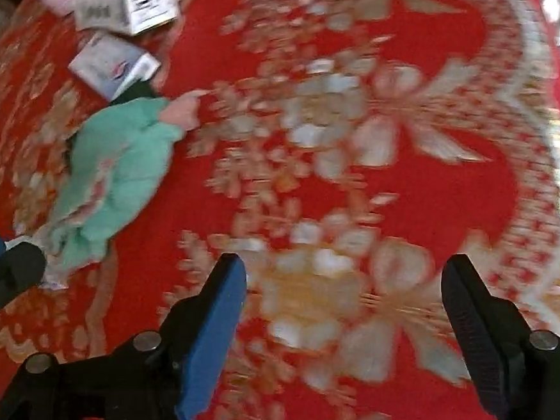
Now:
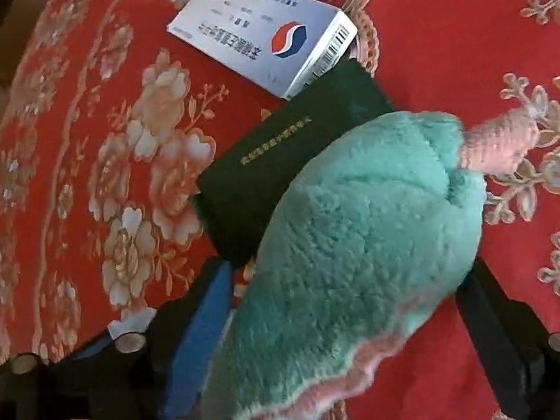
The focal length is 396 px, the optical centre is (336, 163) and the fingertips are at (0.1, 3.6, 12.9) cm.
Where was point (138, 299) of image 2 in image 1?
[32, 226]
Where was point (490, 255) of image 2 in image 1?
[186, 173]
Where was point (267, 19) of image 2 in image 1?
[115, 59]
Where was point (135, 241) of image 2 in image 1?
[35, 193]
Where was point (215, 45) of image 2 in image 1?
[90, 75]
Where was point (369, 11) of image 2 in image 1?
[171, 52]
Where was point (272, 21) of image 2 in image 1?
[116, 60]
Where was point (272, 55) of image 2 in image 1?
[112, 79]
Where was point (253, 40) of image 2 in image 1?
[106, 71]
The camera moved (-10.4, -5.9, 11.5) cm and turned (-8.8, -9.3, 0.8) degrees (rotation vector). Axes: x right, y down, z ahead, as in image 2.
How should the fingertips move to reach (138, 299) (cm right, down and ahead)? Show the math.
Same point in image 1: (32, 226)
Lens distortion: large, but it mostly cancels out here
Corrected for the turn = (32, 226) rotated by (8.8, 9.3, -0.8) degrees = (127, 165)
Shift in y = 165 - 299 = -134 px
Pixels from centre = 165 - 163 = 2 px
Depth = (focal length · move down - pixels from centre · move ahead) / shift = (396 · (-5.9) - 2 · 11.5) / (-134) = (-2336.4 - 23) / (-134) = -2359.4 / (-134) = 17.6 cm
Right of the camera ≈ -10.2 cm
Down from the camera ≈ 7.0 cm
Offset = (right, down, depth) - fingertips = (-10.2, 7.0, 17.6) - (0.1, 3.6, 12.9) = (-10.3, 3.4, 4.7) cm
Would closing now pinch that exact spot? no
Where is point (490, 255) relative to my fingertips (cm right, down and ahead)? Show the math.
Same point in image 1: (186, 173)
Lens distortion: too large to triangulate
Depth by eye ≈ 12.2 cm
Right of the camera ≈ 5.1 cm
Down from the camera ≈ 3.0 cm
Offset = (right, down, depth) - fingertips = (5.1, 3.0, 12.2) - (0.1, 3.6, 12.9) = (5.0, -0.6, -0.7) cm
Would closing now pinch that exact spot? maybe
